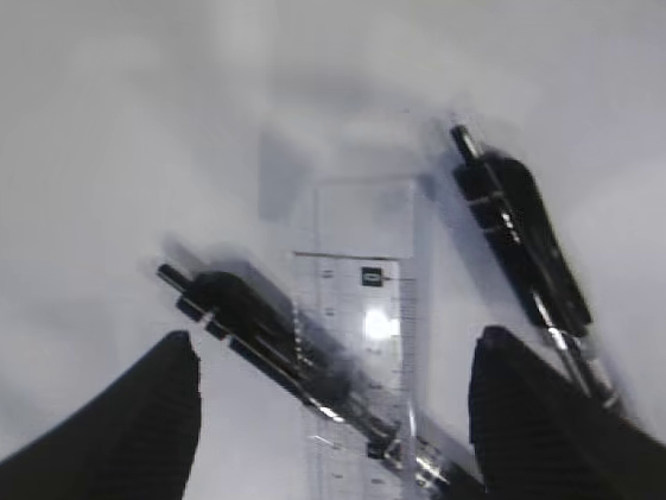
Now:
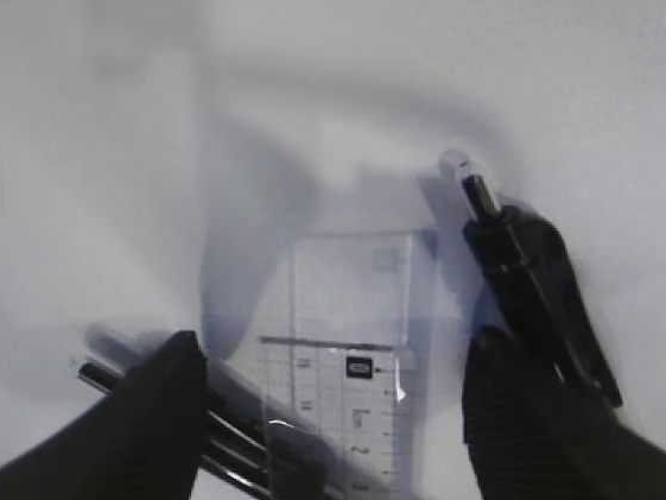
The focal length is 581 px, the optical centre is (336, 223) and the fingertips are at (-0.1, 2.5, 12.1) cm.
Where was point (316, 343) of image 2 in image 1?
[336, 256]
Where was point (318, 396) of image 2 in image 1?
[339, 302]
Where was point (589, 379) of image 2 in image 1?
[562, 300]
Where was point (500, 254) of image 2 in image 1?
[481, 187]
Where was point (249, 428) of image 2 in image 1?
[284, 330]
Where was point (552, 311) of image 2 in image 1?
[526, 237]
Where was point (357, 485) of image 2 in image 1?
[372, 384]
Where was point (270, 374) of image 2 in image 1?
[300, 284]
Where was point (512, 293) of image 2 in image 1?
[492, 220]
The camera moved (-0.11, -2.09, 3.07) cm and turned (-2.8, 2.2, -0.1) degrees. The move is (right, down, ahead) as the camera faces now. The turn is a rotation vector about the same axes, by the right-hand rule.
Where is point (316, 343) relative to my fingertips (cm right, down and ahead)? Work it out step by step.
In image 1: (336, 256)
Lens distortion: small
With the camera's turn undone = (336, 256) rotated by (2.8, -2.2, 0.1) degrees = (314, 228)
Shift in y = 228 − 343 = -115 px
Pixels from centre = 228 − 223 = 5 px
Depth = (focal length × move down − pixels from centre × move ahead) ÷ shift = (581 × (-2.09) − 5 × 3.07) ÷ (-115) = (-1214.29 − 15.35) ÷ (-115) = -1229.64 ÷ (-115) = 10.7 cm
Right of the camera = (x − centre x) × depth ÷ focal length = (316 − 336) × 10.7 ÷ 581 = -0.4 cm
Down from the camera = (y − centre y) × depth ÷ focal length = (343 − 223) × 10.7 ÷ 581 = 2.2 cm
Offset = (right, down, depth) − fingertips = (-0.4, 2.2, 10.7) − (-0.1, 2.5, 12.1) = (-0.3, -0.3, -1.4) cm
Would the fingertips close on that exact spot? yes
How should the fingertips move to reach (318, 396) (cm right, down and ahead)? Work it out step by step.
In image 1: (339, 302)
Lens distortion: small
With the camera's turn undone = (339, 302) rotated by (2.8, -2.2, 0.1) degrees = (317, 273)
Shift in y = 273 − 396 = -123 px
Pixels from centre = 273 − 223 = 50 px
Depth = (focal length × move down − pixels from centre × move ahead) ÷ shift = (581 × (-2.09) − 50 × 3.07) ÷ (-123) = (-1214.29 − 153.5) ÷ (-123) = -1367.79 ÷ (-123) = 11.1 cm
Right of the camera = (x − centre x) × depth ÷ focal length = (318 − 336) × 11.1 ÷ 581 = -0.3 cm
Down from the camera = (y − centre y) × depth ÷ focal length = (396 − 223) × 11.1 ÷ 581 = 3.3 cm
Offset = (right, down, depth) − fingertips = (-0.3, 3.3, 11.1) − (-0.1, 2.5, 12.1) = (-0.2, 0.8, -1.0) cm
Would the fingertips close on that exact spot? yes
